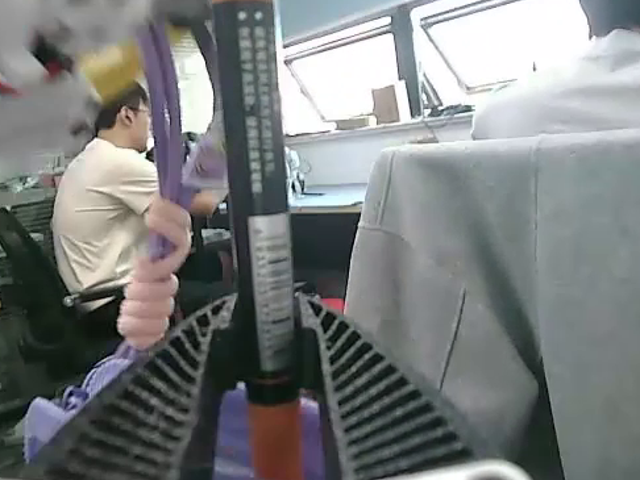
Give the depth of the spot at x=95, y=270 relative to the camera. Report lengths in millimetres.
1734 mm
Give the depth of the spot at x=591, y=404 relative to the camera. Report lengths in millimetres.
461 mm
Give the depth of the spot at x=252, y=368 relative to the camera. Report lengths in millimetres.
133 mm
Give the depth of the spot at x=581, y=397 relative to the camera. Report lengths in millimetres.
464 mm
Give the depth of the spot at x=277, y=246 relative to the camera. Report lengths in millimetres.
127 mm
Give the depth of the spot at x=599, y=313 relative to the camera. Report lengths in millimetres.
457 mm
